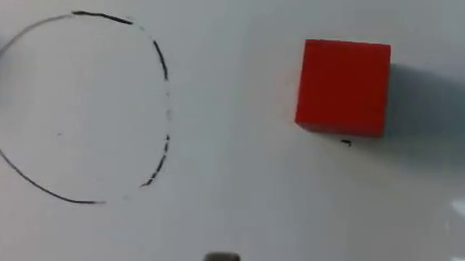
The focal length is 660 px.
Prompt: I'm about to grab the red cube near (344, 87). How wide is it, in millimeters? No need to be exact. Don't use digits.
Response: Forty-eight millimetres

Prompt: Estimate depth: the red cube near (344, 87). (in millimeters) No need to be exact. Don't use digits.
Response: Three hundred sixty-eight millimetres

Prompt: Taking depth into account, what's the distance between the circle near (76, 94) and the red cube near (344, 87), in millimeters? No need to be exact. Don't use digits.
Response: One hundred ninety-six millimetres

